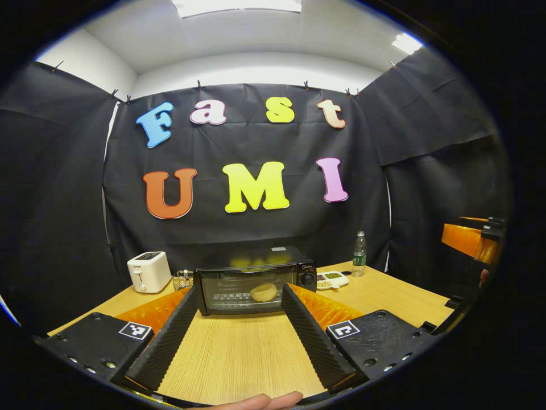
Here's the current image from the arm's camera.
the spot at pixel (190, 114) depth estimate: 96.6 cm.
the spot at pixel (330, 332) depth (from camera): 6.6 cm.
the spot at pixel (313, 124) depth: 107.9 cm.
